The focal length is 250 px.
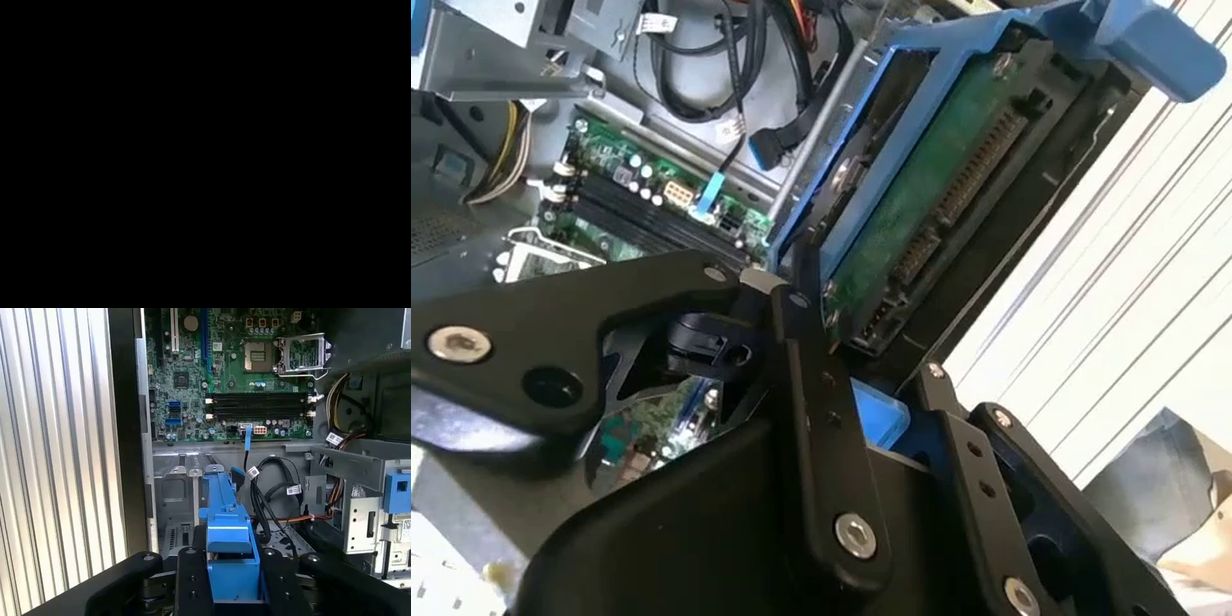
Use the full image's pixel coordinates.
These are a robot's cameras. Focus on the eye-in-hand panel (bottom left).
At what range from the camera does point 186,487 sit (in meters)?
0.40

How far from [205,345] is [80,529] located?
0.34 metres

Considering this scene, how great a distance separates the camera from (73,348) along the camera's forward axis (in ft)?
1.17

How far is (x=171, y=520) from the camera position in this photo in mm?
403

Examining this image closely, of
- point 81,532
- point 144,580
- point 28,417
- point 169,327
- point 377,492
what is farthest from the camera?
point 81,532

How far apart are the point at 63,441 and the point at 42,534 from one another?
0.500 feet

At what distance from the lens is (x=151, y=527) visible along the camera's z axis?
232 mm

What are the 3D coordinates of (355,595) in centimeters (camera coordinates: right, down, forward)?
(5.4, 4.7, 9.1)

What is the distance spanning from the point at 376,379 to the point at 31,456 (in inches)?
21.35

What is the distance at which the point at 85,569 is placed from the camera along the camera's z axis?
409 millimetres

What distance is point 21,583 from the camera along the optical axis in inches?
15.94

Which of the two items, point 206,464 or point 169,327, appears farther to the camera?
point 169,327

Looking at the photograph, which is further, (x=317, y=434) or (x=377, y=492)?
(x=317, y=434)

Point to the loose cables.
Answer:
(267,494)

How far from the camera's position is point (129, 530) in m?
0.23

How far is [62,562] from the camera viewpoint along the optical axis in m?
0.40

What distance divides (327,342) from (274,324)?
0.08 meters

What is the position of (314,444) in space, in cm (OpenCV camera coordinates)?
(17.1, -3.3, 39.8)
